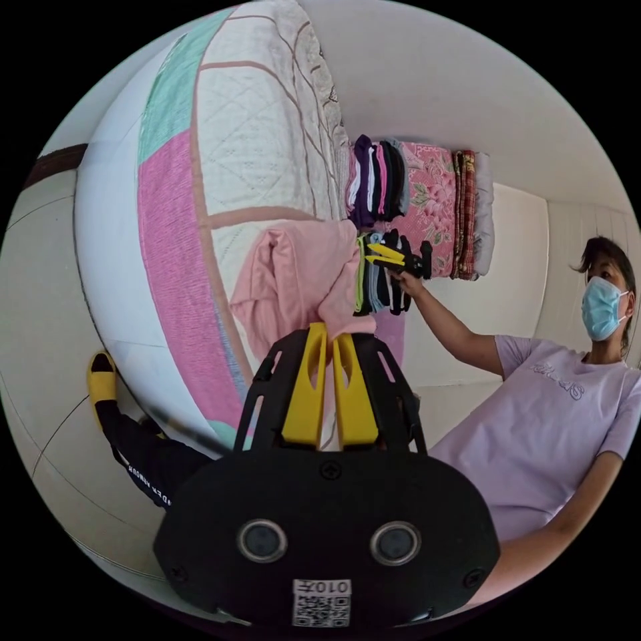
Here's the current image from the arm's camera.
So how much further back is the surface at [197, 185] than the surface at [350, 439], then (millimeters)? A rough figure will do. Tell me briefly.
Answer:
In this image, the surface at [197, 185] is behind the surface at [350, 439] by roughly 68 mm.
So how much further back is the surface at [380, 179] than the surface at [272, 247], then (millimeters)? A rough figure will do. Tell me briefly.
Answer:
In this image, the surface at [380, 179] is behind the surface at [272, 247] by roughly 435 mm.
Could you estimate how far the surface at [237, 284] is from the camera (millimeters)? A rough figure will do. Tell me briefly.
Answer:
The camera sees the surface at [237, 284] at a depth of 182 mm.
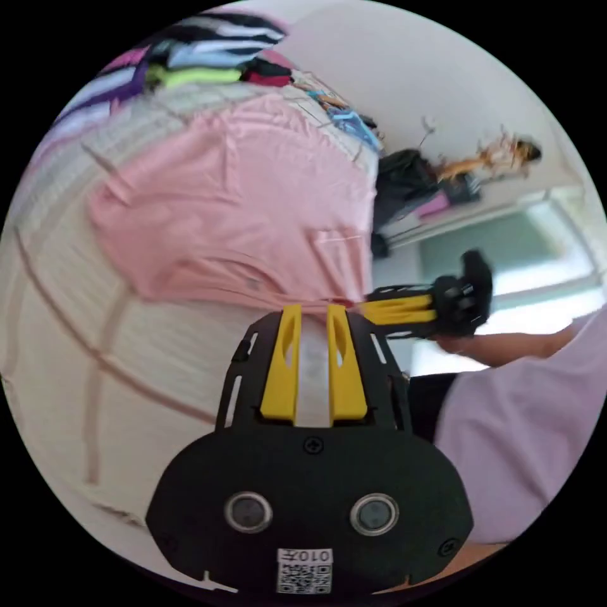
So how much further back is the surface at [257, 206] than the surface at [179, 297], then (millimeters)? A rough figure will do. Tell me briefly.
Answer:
In this image, the surface at [257, 206] is behind the surface at [179, 297] by roughly 79 mm.
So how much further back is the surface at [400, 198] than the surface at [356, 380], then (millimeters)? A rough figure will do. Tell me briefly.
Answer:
In this image, the surface at [400, 198] is behind the surface at [356, 380] by roughly 988 mm.
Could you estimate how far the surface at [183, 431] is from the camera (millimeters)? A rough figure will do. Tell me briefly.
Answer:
The camera sees the surface at [183, 431] at a depth of 156 mm.
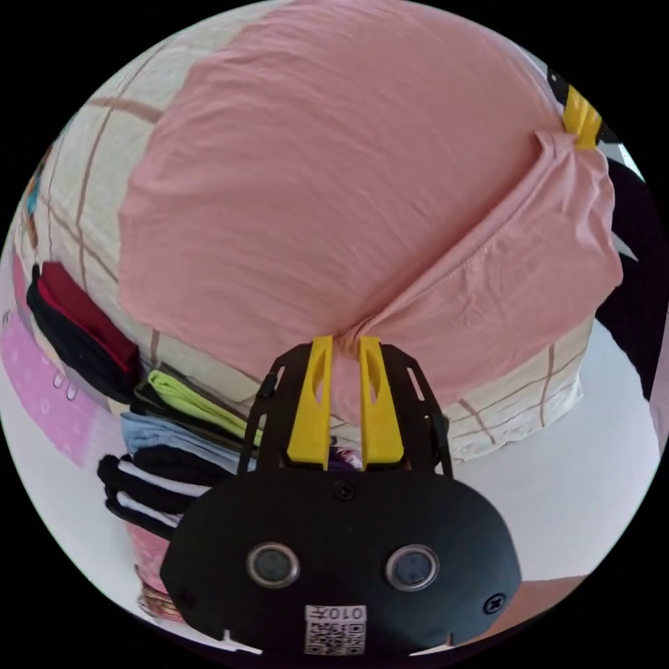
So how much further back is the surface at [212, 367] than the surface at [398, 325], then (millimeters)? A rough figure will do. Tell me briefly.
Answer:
In this image, the surface at [212, 367] is behind the surface at [398, 325] by roughly 74 mm.
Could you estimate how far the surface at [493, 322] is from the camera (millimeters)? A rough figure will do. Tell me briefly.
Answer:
The camera sees the surface at [493, 322] at a depth of 224 mm.
